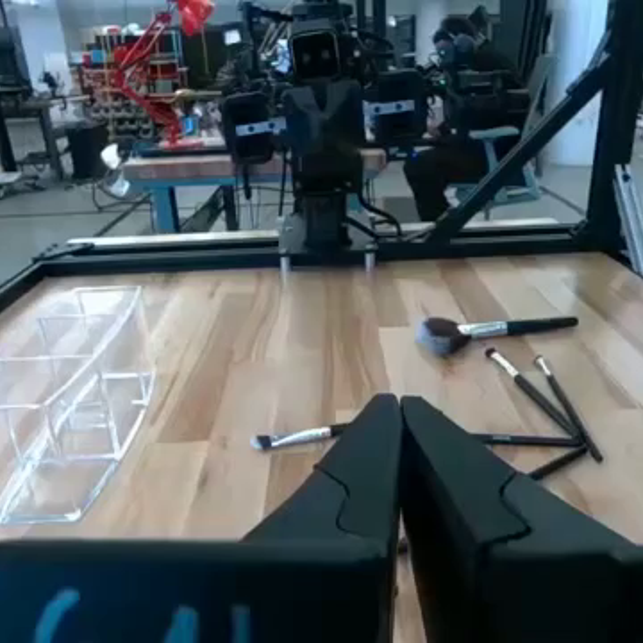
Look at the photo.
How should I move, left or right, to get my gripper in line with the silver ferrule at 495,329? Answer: right
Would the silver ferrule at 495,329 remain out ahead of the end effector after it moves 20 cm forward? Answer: yes
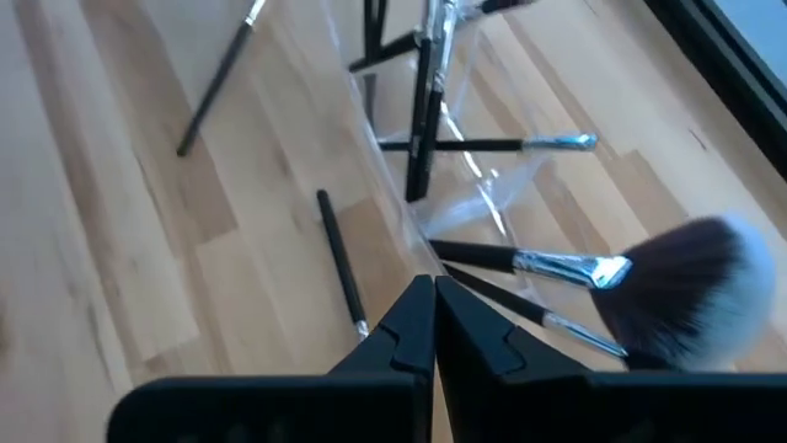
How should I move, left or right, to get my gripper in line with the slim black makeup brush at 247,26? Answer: left
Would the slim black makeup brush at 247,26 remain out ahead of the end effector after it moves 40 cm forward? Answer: no
